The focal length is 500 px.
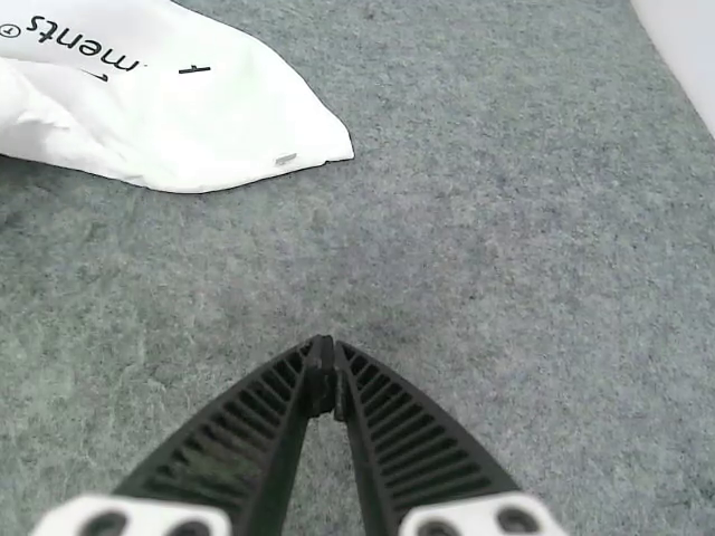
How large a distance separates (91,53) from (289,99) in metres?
0.120

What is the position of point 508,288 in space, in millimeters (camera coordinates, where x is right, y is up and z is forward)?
(86, -12, 307)

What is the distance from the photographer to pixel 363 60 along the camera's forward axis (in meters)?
0.373

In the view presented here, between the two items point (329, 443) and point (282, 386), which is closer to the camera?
point (282, 386)

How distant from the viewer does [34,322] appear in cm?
22.8

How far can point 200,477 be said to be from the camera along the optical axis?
8.5 centimetres

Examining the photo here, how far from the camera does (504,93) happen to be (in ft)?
1.310

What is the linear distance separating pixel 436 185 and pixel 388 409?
0.244 metres

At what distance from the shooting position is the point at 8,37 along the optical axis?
0.956 feet

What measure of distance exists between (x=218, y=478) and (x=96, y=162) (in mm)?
238

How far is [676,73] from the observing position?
1.593 feet

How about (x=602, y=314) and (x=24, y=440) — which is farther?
(x=602, y=314)

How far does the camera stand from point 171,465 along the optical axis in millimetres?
86

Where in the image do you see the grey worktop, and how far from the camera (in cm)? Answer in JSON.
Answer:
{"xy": [537, 222], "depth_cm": 34.0}

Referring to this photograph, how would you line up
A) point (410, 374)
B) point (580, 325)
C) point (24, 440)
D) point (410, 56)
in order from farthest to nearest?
point (410, 56)
point (580, 325)
point (410, 374)
point (24, 440)

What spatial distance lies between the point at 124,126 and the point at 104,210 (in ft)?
0.176

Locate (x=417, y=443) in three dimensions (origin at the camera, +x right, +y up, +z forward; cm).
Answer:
(0.9, -3.3, 9.6)

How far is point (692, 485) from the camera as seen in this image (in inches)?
10.88
